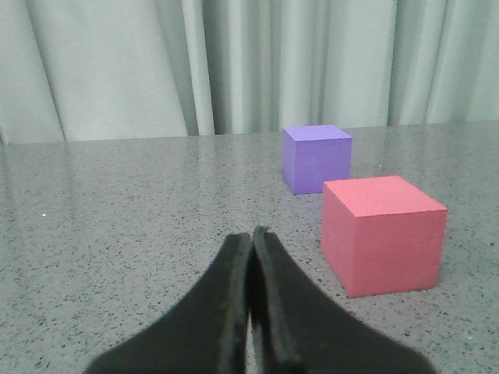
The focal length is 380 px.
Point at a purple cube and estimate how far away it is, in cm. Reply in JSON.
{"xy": [316, 151], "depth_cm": 39.1}
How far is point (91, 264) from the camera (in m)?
0.293
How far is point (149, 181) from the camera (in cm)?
45.2
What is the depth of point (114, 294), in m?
0.258
